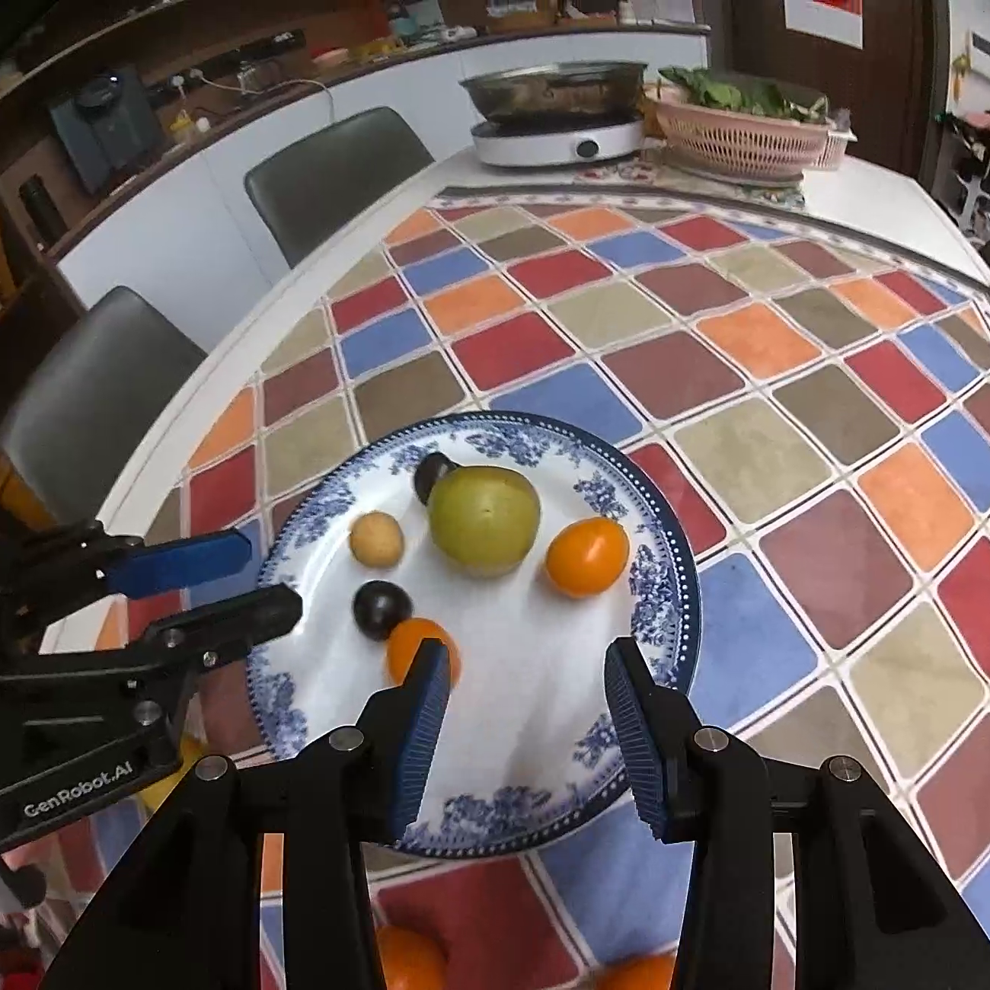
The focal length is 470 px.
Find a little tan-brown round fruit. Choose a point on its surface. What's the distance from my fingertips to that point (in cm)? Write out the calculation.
Where the fingertips would meet: at (531, 654), depth ≈ 12.9 cm
Little tan-brown round fruit: at (378, 544), depth ≈ 21.0 cm
Ahead = object depth - fingertip depth = 21.0 - 12.9 = 8.1 cm
Right of the fingertips ≈ -7.0 cm
Down from the fingertips ≈ -2.7 cm
Total distance = sqrt(ahead^2 + right^2 + down^2) = sqrt(8.1^2 + (-7.0)^2 + (-2.7)^2) = 11.0 cm
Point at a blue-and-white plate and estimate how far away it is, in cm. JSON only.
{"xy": [526, 764], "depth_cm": 16.7}
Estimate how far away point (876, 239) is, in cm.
34.0
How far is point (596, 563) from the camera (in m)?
0.184
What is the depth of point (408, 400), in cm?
29.0
